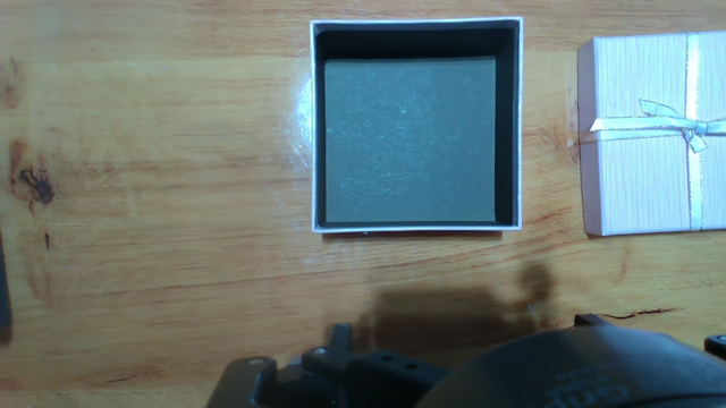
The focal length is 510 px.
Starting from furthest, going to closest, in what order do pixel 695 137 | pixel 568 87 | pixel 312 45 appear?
pixel 568 87 > pixel 695 137 > pixel 312 45

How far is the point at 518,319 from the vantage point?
1.403ft

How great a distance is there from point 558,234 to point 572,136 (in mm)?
81

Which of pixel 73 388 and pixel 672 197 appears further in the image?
pixel 73 388

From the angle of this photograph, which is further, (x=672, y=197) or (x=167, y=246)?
(x=167, y=246)

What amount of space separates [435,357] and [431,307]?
0.042 meters

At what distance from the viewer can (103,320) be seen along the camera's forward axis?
0.428 meters

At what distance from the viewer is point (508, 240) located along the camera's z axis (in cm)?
42.6

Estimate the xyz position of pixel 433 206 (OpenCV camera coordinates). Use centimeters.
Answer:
(5.3, 0.1, 42.6)

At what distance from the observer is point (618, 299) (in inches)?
16.81

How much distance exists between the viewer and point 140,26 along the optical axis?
1.390ft

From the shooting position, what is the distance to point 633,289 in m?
0.427

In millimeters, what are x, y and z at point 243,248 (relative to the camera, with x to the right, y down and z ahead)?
(-106, 36, 427)

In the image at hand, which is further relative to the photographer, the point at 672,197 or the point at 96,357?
the point at 96,357

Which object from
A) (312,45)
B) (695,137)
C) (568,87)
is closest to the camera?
(312,45)

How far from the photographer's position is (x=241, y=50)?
424mm

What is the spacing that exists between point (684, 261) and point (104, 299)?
48.1 cm

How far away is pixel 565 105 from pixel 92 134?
39.1cm

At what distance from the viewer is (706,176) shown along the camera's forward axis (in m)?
0.391

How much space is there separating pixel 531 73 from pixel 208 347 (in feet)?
1.153

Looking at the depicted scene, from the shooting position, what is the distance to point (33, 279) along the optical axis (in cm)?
42.8

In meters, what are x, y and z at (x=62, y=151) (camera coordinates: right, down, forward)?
(-0.254, -0.045, 0.426)

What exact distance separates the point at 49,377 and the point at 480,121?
1.371 feet
